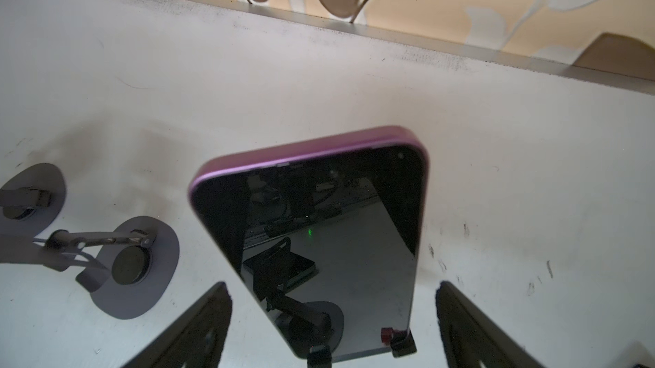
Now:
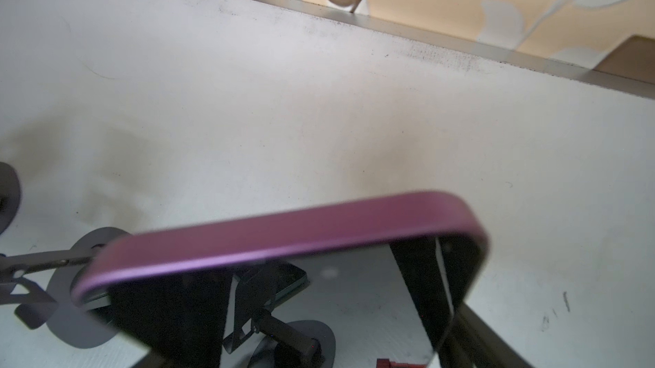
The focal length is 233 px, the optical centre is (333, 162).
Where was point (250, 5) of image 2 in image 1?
[261, 19]
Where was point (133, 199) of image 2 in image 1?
[162, 191]
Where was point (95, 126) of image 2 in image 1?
[128, 130]
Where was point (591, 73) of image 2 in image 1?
[571, 68]
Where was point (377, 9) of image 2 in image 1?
[374, 19]
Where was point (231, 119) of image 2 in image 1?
[247, 120]
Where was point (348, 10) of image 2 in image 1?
[348, 20]
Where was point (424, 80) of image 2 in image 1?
[417, 80]
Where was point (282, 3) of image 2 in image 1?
[288, 17]
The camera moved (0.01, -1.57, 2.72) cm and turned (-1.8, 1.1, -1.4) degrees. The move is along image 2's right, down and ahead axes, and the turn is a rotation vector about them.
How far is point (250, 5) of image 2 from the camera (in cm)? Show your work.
Same point in image 1: (261, 19)
Lens distortion: small, but non-square pixels can throw off triangulation
Estimated depth ≈ 28.4 cm
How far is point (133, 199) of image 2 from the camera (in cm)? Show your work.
Same point in image 1: (162, 191)
Lens distortion: small
Corrected for the turn = (162, 191) rotated by (1.8, -1.1, 1.4) degrees = (155, 180)
Disparity in x = 155 − 133 = 22 px
Pixels from centre = 155 − 333 = -178 px
Depth = (focal length × move right − pixels from centre × move ahead) / disparity = (233 × 0.01 − (-178) × 2.72) / 22 = (2.33 − (-484.16)) / 22 = 486.49 / 22 = 22.1 cm
